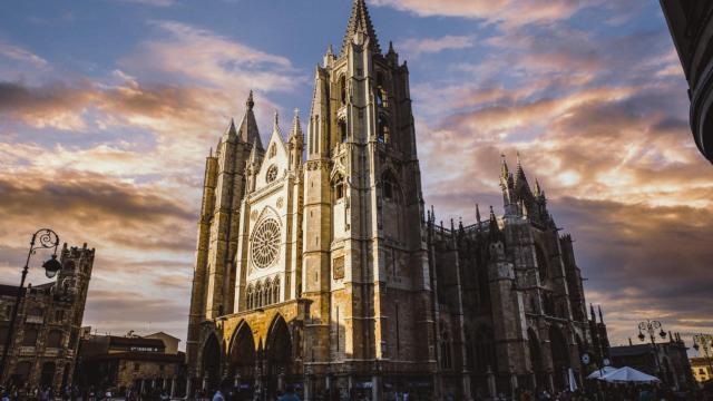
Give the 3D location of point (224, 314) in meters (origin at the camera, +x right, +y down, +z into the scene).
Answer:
(-11.83, 10.24, 41.34)

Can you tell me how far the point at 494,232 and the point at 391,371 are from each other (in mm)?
20129

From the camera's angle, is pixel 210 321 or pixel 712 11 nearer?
pixel 712 11

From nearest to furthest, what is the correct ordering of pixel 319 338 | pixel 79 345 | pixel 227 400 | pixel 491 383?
pixel 227 400 < pixel 319 338 < pixel 491 383 < pixel 79 345

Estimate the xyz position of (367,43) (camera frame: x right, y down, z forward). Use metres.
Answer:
(0.87, -12.83, 37.81)

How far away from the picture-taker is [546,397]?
2383 centimetres

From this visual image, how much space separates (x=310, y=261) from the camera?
3275 cm

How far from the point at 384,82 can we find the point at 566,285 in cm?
2920

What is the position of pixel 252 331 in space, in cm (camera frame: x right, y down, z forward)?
(-781, 981, 3456)

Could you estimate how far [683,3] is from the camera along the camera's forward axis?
7.87m

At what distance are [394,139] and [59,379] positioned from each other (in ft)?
126

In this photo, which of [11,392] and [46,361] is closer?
[11,392]

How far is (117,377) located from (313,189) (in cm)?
3067

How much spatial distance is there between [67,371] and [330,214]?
32498mm

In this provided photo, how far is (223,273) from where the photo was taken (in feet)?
141

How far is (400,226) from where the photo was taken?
34875 millimetres

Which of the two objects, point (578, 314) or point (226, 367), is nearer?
point (226, 367)

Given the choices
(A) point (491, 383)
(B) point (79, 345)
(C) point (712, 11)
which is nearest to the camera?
(C) point (712, 11)

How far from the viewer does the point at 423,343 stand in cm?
3177

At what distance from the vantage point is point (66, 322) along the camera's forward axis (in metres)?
45.6

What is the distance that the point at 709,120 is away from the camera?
7457 mm

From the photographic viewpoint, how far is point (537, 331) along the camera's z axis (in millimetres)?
42938

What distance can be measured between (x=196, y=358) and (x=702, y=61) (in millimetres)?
41385
